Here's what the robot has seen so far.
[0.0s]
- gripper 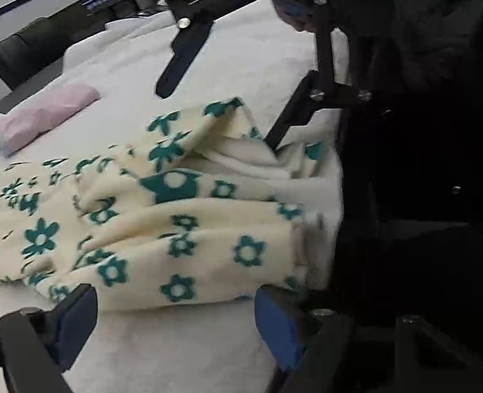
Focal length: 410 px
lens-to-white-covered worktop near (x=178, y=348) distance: 165 mm
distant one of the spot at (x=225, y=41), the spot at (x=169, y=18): the spot at (x=169, y=18)
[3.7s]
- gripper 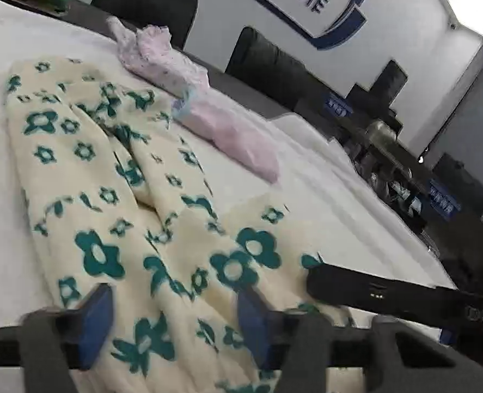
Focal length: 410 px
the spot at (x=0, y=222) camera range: 191 mm
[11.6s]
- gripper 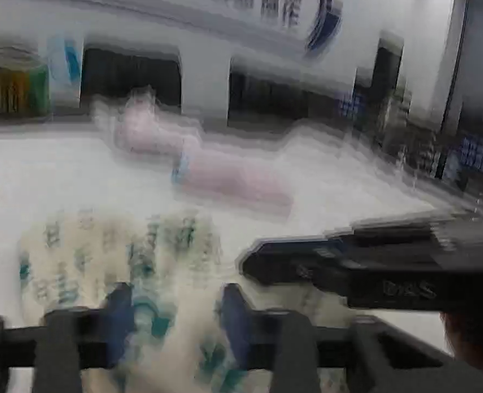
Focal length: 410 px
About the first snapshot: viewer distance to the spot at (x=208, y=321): 173 mm
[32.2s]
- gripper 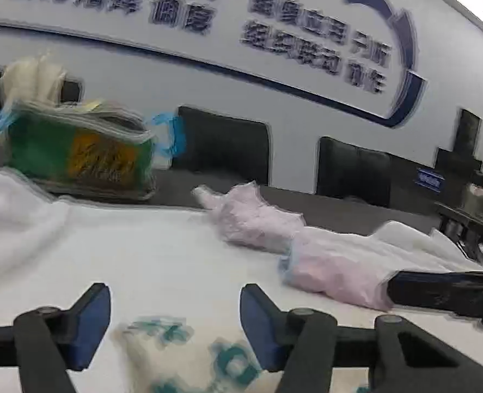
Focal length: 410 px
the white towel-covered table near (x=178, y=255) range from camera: 549 mm
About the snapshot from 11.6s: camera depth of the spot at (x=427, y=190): 878 mm
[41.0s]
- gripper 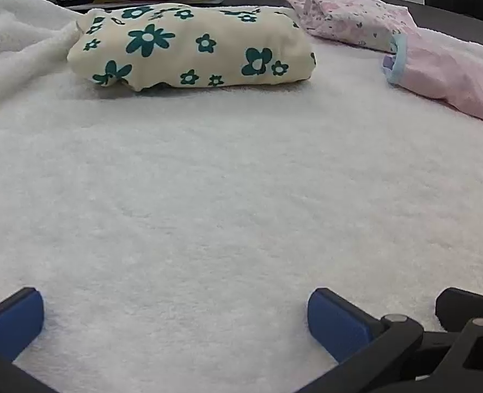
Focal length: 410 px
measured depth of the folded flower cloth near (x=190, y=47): 286 mm
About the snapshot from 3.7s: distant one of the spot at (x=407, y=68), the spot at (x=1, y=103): the spot at (x=407, y=68)
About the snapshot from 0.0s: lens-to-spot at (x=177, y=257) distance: 177 mm
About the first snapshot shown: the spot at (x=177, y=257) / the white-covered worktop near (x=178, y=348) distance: 40 mm
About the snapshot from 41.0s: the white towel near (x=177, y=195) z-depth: 208 mm
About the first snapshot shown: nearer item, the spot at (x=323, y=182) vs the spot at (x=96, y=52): the spot at (x=323, y=182)
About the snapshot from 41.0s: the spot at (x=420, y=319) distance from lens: 156 mm
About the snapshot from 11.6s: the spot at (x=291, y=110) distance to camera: 2089 mm
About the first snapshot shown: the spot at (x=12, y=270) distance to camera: 232 mm
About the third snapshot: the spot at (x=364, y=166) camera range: 909 mm
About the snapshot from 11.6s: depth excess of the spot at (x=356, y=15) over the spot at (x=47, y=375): 3606 mm
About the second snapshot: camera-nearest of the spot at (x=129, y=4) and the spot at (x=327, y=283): the spot at (x=327, y=283)
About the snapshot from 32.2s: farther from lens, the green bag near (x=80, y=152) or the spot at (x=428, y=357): the green bag near (x=80, y=152)
